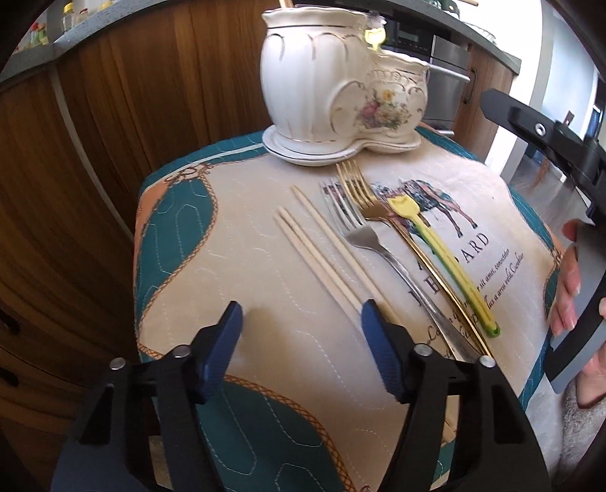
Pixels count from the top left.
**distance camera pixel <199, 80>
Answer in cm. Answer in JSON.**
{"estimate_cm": 31.6}

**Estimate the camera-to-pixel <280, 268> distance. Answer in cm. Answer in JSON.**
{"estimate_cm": 14.9}

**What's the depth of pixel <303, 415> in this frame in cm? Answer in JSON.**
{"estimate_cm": 9.4}

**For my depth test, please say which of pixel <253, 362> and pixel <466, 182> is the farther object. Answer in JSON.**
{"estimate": "pixel <466, 182>"}

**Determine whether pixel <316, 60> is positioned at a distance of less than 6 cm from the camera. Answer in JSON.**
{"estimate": false}

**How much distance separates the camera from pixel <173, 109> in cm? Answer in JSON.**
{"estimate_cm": 33.9}

